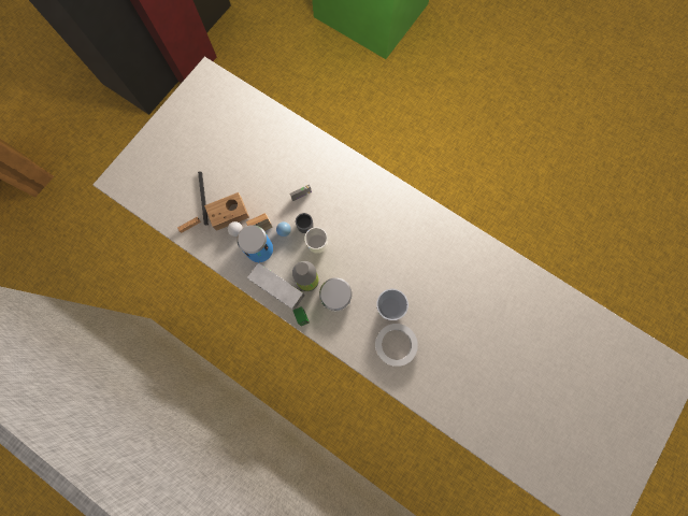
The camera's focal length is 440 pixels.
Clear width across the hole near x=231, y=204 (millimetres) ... 33
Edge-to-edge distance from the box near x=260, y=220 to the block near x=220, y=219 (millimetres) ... 37
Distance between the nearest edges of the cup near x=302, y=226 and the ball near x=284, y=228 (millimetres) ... 16
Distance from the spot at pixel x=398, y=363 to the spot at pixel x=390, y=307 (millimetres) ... 144
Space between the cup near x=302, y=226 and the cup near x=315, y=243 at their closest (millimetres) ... 11
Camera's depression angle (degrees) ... 77
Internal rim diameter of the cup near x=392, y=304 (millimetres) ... 73
